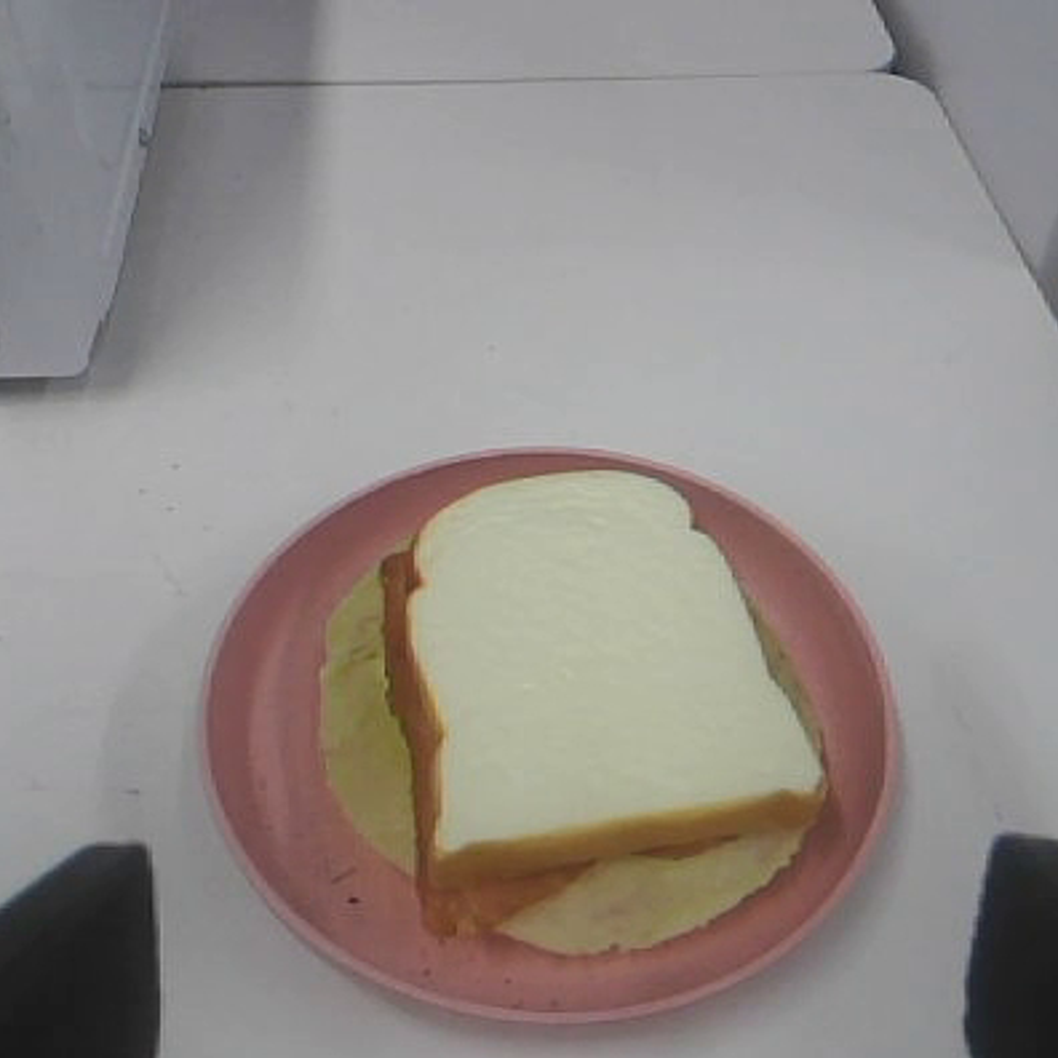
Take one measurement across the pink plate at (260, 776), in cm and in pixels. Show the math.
True span ≈ 20.4 cm
Edge pixels: (207, 737), (899, 737)
Span in pixels = 899 - 207 = 692 px
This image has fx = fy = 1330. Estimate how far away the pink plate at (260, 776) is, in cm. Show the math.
Depth = focal length * true span / span in pixels = 1330 * 20.4 / 692 = 39.2 cm
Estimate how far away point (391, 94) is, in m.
0.679
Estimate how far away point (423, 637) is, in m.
0.383
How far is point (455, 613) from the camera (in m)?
0.389
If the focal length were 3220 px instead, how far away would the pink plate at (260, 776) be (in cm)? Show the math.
Depth = focal length * true span / span in pixels = 3220 * 20.4 / 692 = 94.9 cm
